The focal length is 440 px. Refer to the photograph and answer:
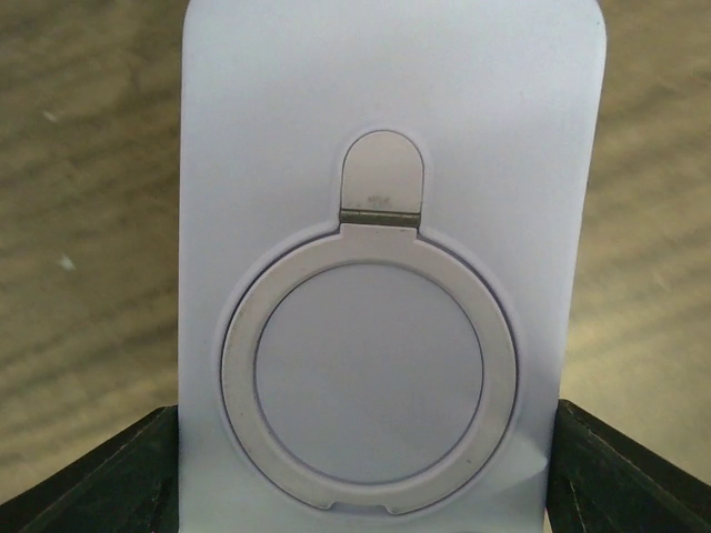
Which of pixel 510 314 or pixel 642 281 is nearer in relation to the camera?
pixel 510 314

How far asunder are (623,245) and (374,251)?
3.05 inches

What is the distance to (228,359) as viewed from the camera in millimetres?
82

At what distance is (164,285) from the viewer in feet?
0.372

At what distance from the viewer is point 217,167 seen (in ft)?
0.260

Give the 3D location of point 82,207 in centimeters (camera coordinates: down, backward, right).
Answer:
(-1.6, -10.8, -6.9)

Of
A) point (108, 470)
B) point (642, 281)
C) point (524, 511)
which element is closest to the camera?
point (108, 470)

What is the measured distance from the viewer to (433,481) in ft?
0.274

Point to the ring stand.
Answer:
[371,368]

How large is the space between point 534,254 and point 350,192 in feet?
0.116

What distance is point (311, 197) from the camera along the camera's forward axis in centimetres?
7.9

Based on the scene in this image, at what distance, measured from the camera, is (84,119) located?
0.337 ft

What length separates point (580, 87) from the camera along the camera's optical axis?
75 mm

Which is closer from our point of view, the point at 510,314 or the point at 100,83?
the point at 510,314

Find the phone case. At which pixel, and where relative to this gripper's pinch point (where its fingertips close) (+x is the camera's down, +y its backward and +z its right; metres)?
(389, 222), offset (-0.043, 0.016, 0.005)

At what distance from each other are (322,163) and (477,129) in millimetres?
28

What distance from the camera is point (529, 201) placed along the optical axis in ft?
0.255

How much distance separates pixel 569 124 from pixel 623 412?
0.095 m

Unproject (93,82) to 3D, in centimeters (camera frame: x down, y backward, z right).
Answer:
(-4.4, -10.1, -6.2)
